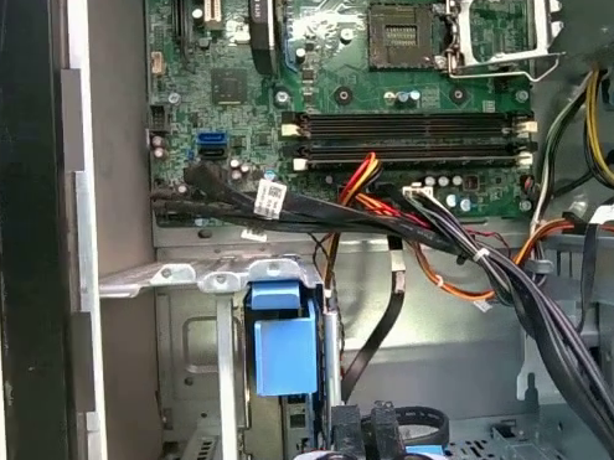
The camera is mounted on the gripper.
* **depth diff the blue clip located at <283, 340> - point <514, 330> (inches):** -6.5
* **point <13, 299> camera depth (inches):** 5.9
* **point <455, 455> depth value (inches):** 12.1
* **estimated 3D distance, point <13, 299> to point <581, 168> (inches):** 13.1
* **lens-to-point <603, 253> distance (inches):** 9.7
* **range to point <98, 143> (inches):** 8.8
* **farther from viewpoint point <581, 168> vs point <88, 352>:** point <581, 168>
